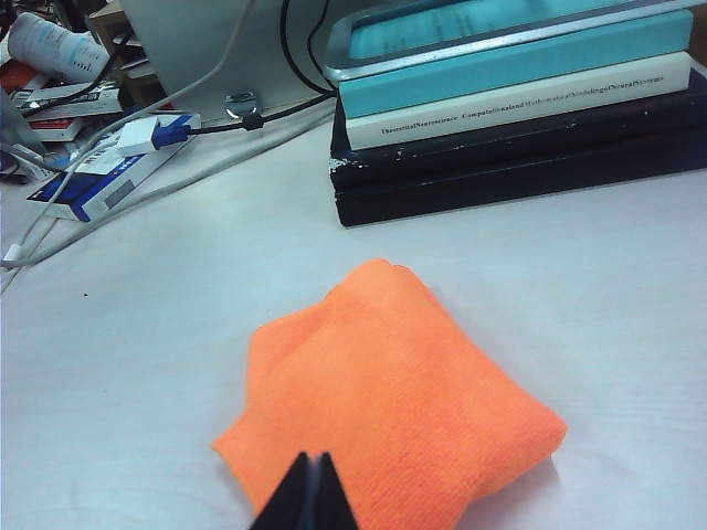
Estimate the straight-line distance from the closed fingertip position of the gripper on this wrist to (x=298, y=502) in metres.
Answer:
0.02

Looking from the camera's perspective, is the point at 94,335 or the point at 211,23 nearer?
the point at 94,335

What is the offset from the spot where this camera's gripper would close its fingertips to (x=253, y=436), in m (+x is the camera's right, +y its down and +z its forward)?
(-0.046, 0.053, 0.166)

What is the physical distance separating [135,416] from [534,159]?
0.33m

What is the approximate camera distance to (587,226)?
354 millimetres

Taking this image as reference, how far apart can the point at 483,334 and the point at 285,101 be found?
435 millimetres

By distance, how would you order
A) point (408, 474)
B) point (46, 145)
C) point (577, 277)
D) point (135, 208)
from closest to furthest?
point (408, 474), point (577, 277), point (135, 208), point (46, 145)

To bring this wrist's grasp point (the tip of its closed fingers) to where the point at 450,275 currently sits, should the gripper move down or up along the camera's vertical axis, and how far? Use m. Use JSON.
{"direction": "up", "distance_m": 0.029}

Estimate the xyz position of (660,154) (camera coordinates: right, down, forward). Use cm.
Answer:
(21.8, -7.9, 36.6)

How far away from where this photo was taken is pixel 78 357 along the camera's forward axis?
0.37m

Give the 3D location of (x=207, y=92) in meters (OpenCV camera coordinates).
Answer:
(-0.189, -0.213, 0.626)

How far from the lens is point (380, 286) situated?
0.27 m

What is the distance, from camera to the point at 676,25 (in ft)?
1.15

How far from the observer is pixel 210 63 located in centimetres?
60.2

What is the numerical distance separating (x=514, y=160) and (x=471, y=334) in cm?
15.2

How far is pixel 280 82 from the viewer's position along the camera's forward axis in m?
0.61

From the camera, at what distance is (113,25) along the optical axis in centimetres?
63.7

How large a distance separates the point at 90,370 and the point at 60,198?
0.819 ft

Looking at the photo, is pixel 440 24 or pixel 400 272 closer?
pixel 400 272

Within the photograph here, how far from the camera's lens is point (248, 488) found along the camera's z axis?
24.8cm

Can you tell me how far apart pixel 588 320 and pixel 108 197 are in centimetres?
47.1

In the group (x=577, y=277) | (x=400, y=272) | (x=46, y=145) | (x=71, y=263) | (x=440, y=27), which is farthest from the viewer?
(x=46, y=145)

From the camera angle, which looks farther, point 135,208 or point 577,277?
point 135,208

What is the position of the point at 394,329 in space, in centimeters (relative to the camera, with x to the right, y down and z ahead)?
(1.8, 3.3, 25.1)

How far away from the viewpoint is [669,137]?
362 mm

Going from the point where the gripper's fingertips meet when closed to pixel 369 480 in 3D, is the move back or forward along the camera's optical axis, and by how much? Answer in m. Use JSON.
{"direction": "forward", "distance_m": 0.113}

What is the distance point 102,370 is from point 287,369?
0.544ft
